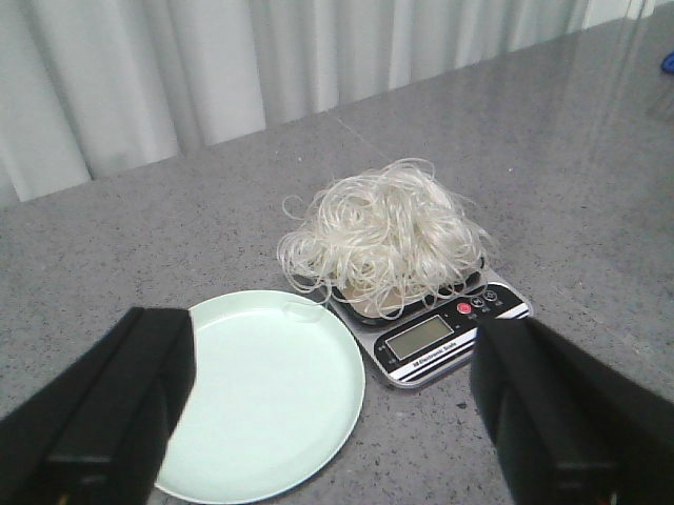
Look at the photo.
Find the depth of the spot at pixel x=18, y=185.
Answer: 61.2 cm
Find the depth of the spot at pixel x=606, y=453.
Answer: 7.3 cm
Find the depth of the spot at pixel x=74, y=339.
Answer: 45.5 cm
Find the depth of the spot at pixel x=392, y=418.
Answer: 38.6 cm
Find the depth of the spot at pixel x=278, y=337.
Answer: 44.1 cm
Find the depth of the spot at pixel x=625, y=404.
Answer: 7.4 cm
